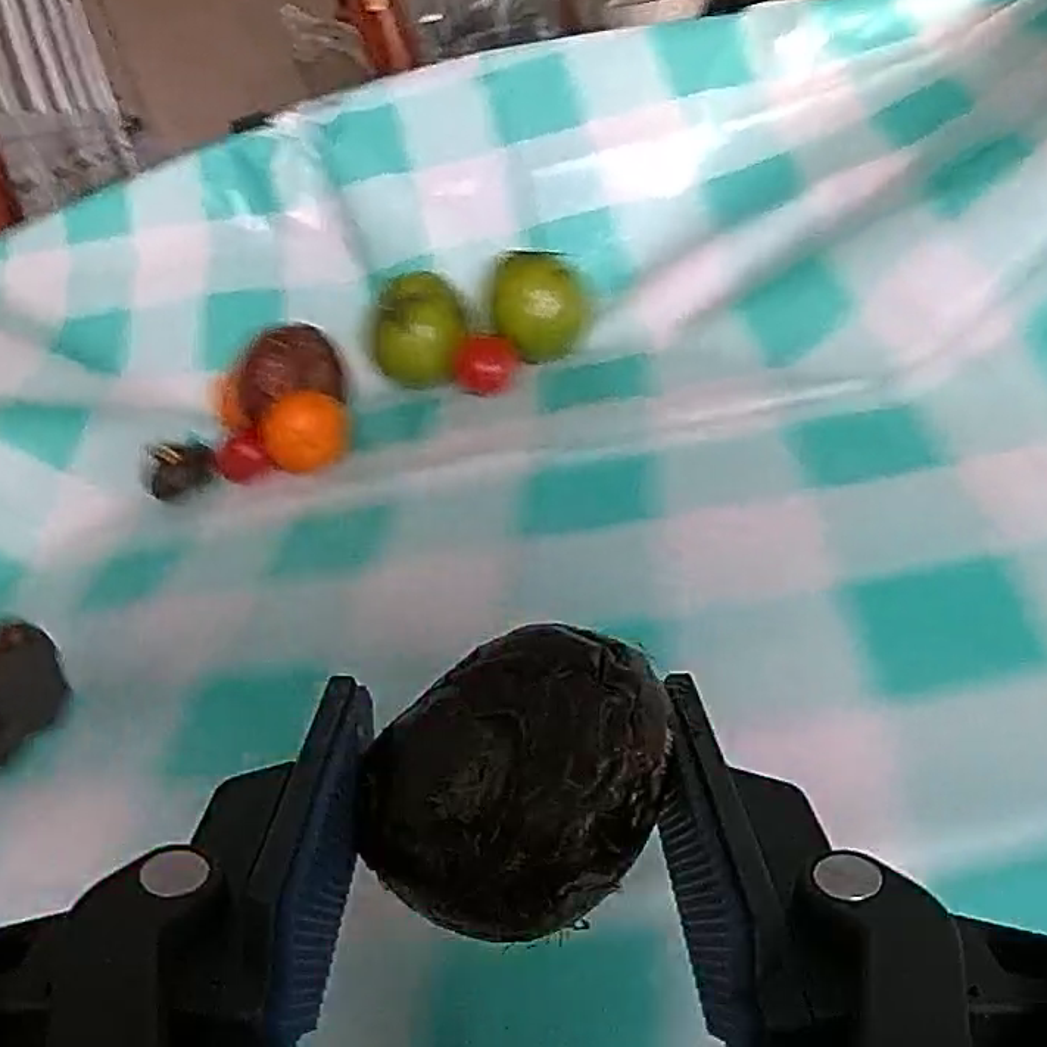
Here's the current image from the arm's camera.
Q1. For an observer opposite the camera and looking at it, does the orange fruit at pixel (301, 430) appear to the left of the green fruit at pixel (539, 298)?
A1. No

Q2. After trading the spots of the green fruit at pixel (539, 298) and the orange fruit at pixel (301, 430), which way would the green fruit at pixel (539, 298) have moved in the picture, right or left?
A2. Left

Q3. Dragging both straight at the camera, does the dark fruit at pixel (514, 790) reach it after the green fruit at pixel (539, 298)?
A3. No

